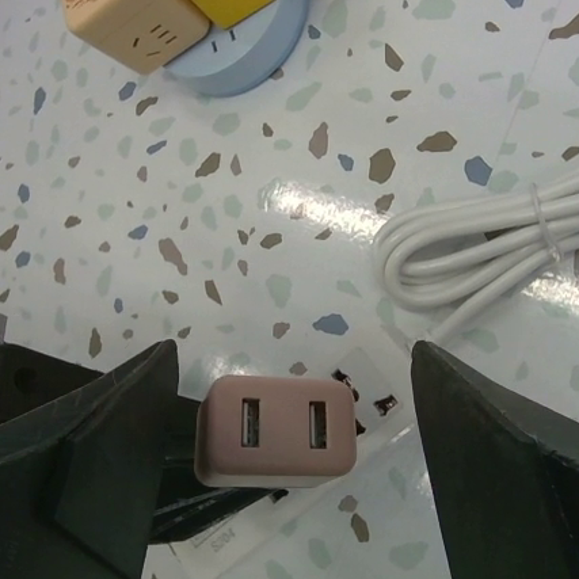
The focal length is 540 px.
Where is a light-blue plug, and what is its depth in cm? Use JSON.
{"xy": [231, 61], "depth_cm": 29.9}
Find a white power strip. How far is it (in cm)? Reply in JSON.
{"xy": [385, 404], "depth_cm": 23.8}
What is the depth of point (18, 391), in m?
0.148
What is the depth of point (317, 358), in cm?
28.6
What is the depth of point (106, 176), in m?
0.367
